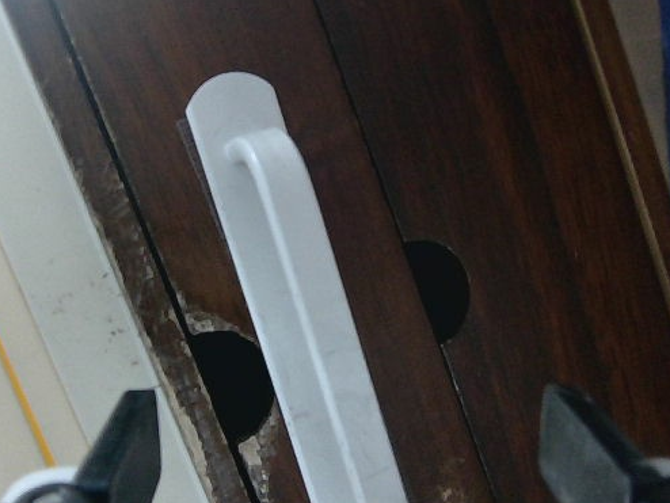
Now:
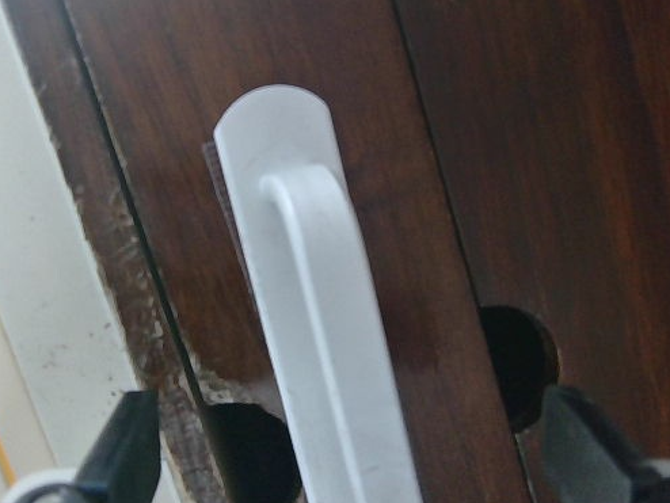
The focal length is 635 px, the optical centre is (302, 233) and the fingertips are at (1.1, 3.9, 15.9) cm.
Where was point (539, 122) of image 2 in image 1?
[436, 97]
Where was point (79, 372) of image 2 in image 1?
[83, 316]
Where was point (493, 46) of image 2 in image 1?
[395, 40]
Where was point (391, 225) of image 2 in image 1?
[329, 179]
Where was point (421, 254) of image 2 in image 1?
[354, 201]
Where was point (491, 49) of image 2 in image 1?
[395, 42]
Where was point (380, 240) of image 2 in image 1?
[322, 191]
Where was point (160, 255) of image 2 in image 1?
[147, 211]
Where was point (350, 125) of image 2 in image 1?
[291, 101]
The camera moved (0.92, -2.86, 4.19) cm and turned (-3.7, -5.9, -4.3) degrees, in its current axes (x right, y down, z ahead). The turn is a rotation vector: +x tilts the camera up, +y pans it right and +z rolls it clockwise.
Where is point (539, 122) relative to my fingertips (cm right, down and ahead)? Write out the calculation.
In image 1: (436, 97)
Lens distortion: small
With the camera's turn undone = (436, 97) rotated by (3.7, 5.9, 4.3) degrees = (521, 62)
Shift in y = 62 - 122 = -60 px
Pixels from centre = 62 - 233 = -171 px
Depth = (focal length × move down - pixels from centre × move ahead) / shift = (635 × (-2.86) - (-171) × 4.19) / (-60) = (-1816.1 - (-716.49)) / (-60) = -1099.61 / (-60) = 18.3 cm
Right of the camera = (x - centre x) × depth / focal length = (539 - 302) × 18.3 / 635 = 6.8 cm
Down from the camera = (y - centre y) × depth / focal length = (122 - 233) × 18.3 / 635 = -3.2 cm
Offset = (right, down, depth) - fingertips = (6.8, -3.2, 18.3) - (1.1, 3.9, 15.9) = (5.7, -7.1, 2.4) cm
Would the fingertips close on that exact spot? no
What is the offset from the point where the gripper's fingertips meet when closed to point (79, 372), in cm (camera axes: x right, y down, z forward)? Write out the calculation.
In image 1: (83, 316)
Lens distortion: small
With the camera's turn undone = (83, 316) rotated by (3.7, 5.9, 4.3) degrees = (151, 259)
Shift in y = 259 - 372 = -113 px
Pixels from centre = 259 - 233 = 26 px
Depth = (focal length × move down - pixels from centre × move ahead) / shift = (635 × (-2.86) - 26 × 4.19) / (-113) = (-1816.1 - 108.94) / (-113) = -1925.04 / (-113) = 17.0 cm
Right of the camera = (x - centre x) × depth / focal length = (79 - 302) × 17.0 / 635 = -6.0 cm
Down from the camera = (y - centre y) × depth / focal length = (372 - 233) × 17.0 / 635 = 3.7 cm
Offset = (right, down, depth) - fingertips = (-6.0, 3.7, 17.0) - (1.1, 3.9, 15.9) = (-7.1, -0.2, 1.1) cm
Would the fingertips close on that exact spot? no
